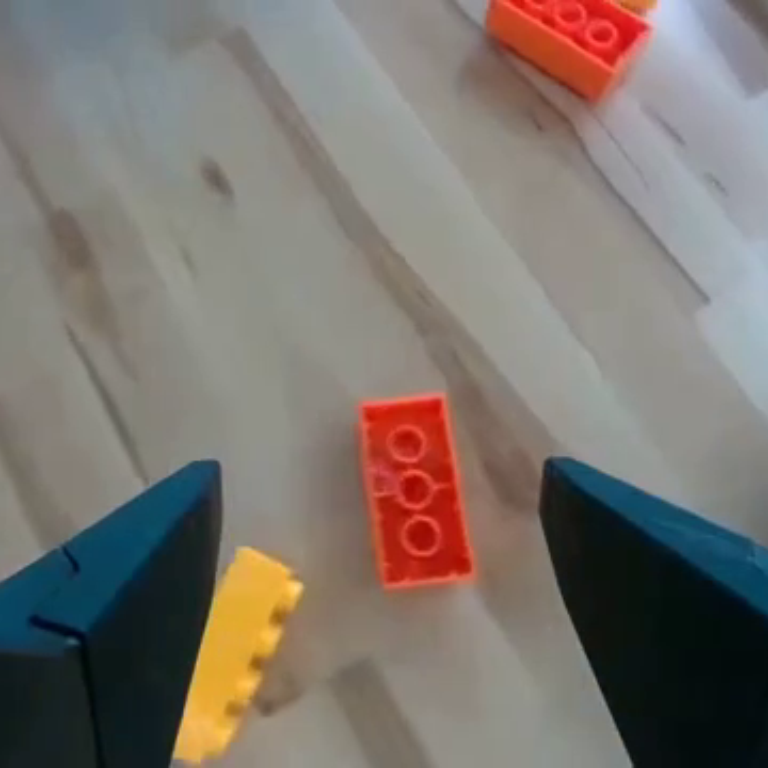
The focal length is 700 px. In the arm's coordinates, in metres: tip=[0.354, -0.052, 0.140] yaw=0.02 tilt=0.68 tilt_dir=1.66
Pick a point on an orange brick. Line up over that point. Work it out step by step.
Orange brick: at (417, 489)
Where the gripper would land: (385, 555)
Error right in the picture ≈ 0.011 m
Error up in the picture ≈ 0.022 m
Picture right, in the arm's axes = (cos(yaw), sin(yaw)) = (cos(0.02), sin(0.02)) = (1.000, 0.020)
Picture up, in the arm's axes = (-sin(yaw), cos(yaw)) = (-0.020, 1.000)
Move = error right · picture right + error up · picture up = 0.011 · (1.000, 0.020) + 0.022 · (-0.020, 1.000) = (0.011, 0.022) m
Goal = tip + move = (0.354, -0.052) + (0.011, 0.022) = (0.365, -0.030) m
Length of the move = √(0.011² + 0.022²) = 0.025 m
Lined up before moving (within 0.02 m)? 0.025 ≥ 0.02, so no
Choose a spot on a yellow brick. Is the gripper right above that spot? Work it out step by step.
Yellow brick: at (235, 649)
Where the gripper would land: (385, 555)
Error right in the picture ≈ -0.048 m
Error up in the picture ≈ -0.030 m
Picture right, in the arm's axes = (cos(yaw), sin(yaw)) = (cos(0.02), sin(0.02)) = (1.000, 0.020)
Picture up, in the arm's axes = (-sin(yaw), cos(yaw)) = (-0.020, 1.000)
Move = error right · picture right + error up · picture up = -0.048 · (1.000, 0.020) + (-0.030) · (-0.020, 1.000) = (-0.047, -0.031) m
Goal = tip + move = (0.354, -0.052) + (-0.047, -0.031) = (0.307, -0.083) m
Length of the move = √((-0.047)² + (-0.031)²) = 0.056 m
Lined up (within 0.02 m)? 0.056 ≥ 0.02, so no
